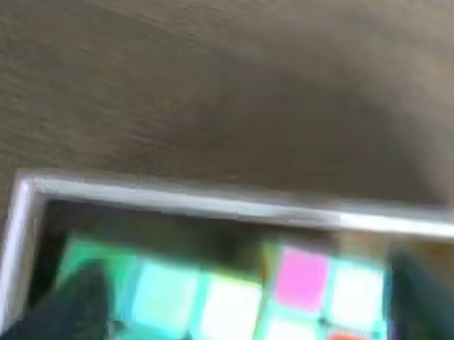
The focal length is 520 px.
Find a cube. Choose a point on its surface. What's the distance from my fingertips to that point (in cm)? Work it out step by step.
Where the fingertips would meet: pixel (232, 285), depth ≈ 9.5 cm
Cube: pixel (226, 320), depth ≈ 14.5 cm
Ahead = object depth - fingertip depth = 14.5 - 9.5 = 5.0 cm
Right of the fingertips ≈ -0.2 cm
Down from the fingertips ≈ 2.8 cm
Straight-line distance = sqrt(ahead^2 + right^2 + down^2) = sqrt(5.0^2 + (-0.2)^2 + 2.8^2) = 5.7 cm
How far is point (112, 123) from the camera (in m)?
0.203
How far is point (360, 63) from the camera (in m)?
0.243
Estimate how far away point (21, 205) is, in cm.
18.6
